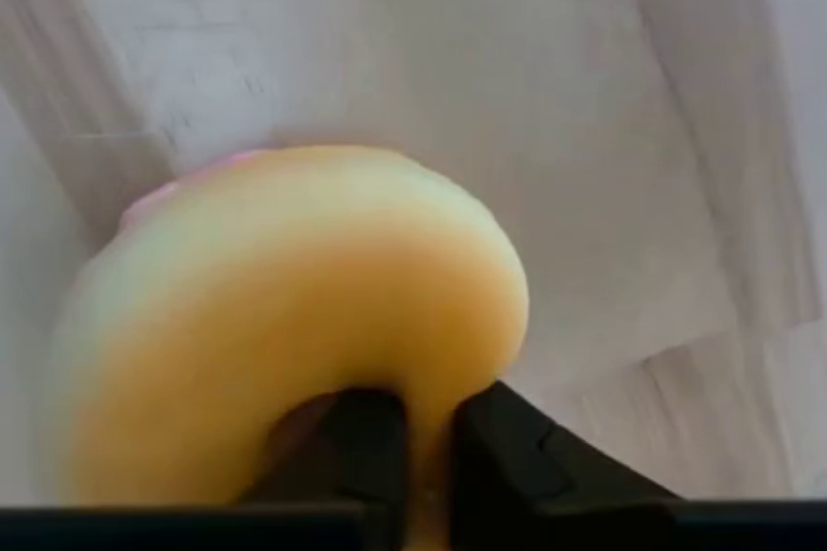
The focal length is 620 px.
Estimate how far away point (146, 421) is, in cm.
8.6
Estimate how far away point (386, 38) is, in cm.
10.3
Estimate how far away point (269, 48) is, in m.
0.103
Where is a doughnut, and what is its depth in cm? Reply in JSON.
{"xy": [318, 274], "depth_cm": 8.1}
